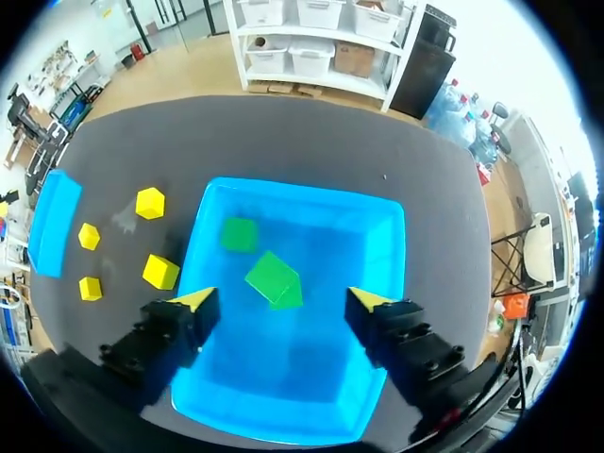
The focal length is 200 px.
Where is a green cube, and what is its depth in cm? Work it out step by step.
Pixel: (271, 277)
Edge pixels: (265, 297), (292, 270)
Apparent size = √((292 − 265)² + (297 − 270)²) = 38 px
Physical size ≈ 2.8 cm
Distance = focal length × physical size / apparent size = 200 × 2.8 / 38 = 14.7 cm
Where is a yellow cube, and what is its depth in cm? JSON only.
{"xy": [160, 273], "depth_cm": 17.7}
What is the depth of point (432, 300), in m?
0.18
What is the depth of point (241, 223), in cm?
19.8
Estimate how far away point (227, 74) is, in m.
1.48
